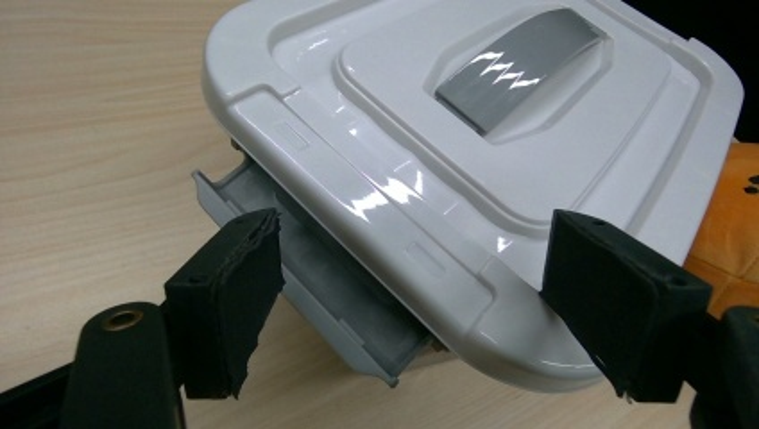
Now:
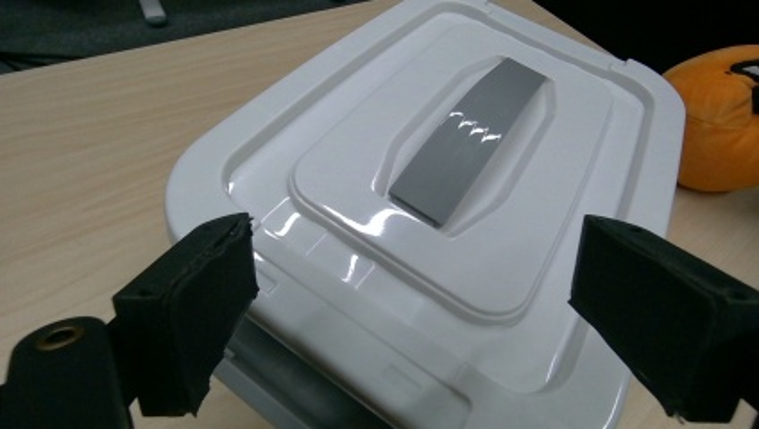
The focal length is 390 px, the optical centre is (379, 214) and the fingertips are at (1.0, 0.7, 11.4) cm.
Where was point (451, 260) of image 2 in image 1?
[493, 166]
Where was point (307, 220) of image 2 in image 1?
[347, 100]
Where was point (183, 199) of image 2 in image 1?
[226, 49]
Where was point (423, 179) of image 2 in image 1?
[471, 90]
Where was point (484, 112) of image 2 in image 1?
[535, 49]
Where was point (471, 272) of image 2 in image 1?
[511, 181]
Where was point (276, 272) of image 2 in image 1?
[312, 136]
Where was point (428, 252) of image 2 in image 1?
[470, 154]
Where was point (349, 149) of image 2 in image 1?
[402, 48]
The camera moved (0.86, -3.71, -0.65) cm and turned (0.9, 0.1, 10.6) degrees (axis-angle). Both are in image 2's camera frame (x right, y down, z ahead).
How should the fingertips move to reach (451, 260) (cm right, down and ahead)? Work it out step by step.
In image 1: (493, 166)
Lens distortion: small
Corrected for the turn = (493, 166) rotated by (-0.9, -0.1, -10.6) degrees = (482, 152)
Disparity in y = 152 - 260 = -108 px
Pixels from centre = 152 - 214 = -62 px
Depth = (focal length * move down - pixels from centre * move ahead) / disparity = (390 * (-3.71) - (-62) * (-0.65)) / (-108) = (-1446.9 - 40.3) / (-108) = -1487.2 / (-108) = 13.8 cm
Right of the camera = (x - centre x) * depth / focal length = (451 - 379) * 13.8 / 390 = 2.5 cm
Down from the camera = (y - centre y) * depth / focal length = (260 - 214) * 13.8 / 390 = 1.6 cm
From the fingertips = (right, down, depth) - fingertips = (2.5, 1.6, 13.8) - (1.0, 0.7, 11.4) = (1.5, 0.9, 2.4) cm
Would the fingertips close on that exact spot? no
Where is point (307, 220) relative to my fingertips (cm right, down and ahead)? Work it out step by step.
In image 1: (347, 100)
Lens distortion: small
Corrected for the turn = (347, 100) rotated by (-0.9, -0.1, -10.6) degrees = (327, 114)
Disparity in y = 114 - 220 = -106 px
Pixels from centre = 114 - 214 = -100 px
Depth = (focal length * move down - pixels from centre * move ahead) / disparity = (390 * (-3.71) - (-100) * (-0.65)) / (-106) = (-1446.9 - 65) / (-106) = -1511.9 / (-106) = 14.3 cm
Right of the camera = (x - centre x) * depth / focal length = (307 - 379) * 14.3 / 390 = -2.6 cm
Down from the camera = (y - centre y) * depth / focal length = (220 - 214) * 14.3 / 390 = 0.2 cm
From the fingertips = (right, down, depth) - fingertips = (-2.6, 0.2, 14.3) - (1.0, 0.7, 11.4) = (-3.6, -0.5, 2.9) cm
Would the fingertips close on that exact spot? no
